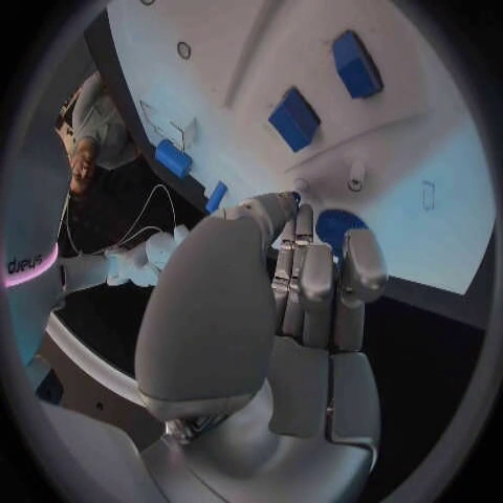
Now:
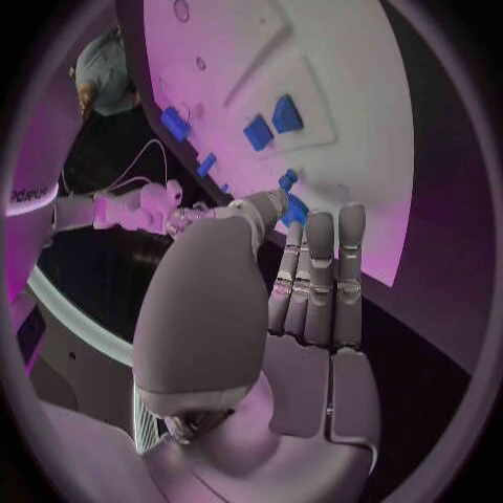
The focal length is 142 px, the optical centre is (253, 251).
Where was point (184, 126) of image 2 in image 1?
[183, 157]
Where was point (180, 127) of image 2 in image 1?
[179, 160]
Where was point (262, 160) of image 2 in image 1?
[294, 172]
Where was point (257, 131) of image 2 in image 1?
[295, 113]
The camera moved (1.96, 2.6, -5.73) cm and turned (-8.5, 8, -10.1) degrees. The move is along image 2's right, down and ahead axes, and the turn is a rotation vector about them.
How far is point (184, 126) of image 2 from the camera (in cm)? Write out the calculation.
In image 1: (183, 157)
Lens distortion: too large to triangulate
Depth by eye ≈ 21.5 cm
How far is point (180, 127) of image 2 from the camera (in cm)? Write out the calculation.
In image 1: (179, 160)
Lens distortion: too large to triangulate
Depth by eye ≈ 21.2 cm
